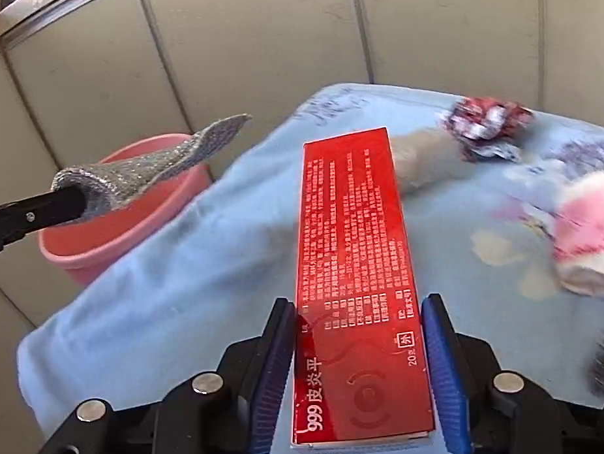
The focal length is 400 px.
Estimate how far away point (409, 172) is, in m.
0.290
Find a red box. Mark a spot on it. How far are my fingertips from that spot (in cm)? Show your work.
Where the fingertips would meet: at (360, 314), depth ≈ 12.9 cm
Red box: at (356, 270), depth ≈ 12.6 cm
Ahead = object depth - fingertip depth = 12.6 - 12.9 = -0.3 cm
Right of the fingertips ≈ -0.1 cm
Down from the fingertips ≈ -1.6 cm
Distance = √(ahead² + right² + down²) = √((-0.3)² + (-0.1)² + (-1.6)²) = 1.6 cm
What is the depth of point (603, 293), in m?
0.201
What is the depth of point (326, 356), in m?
0.109
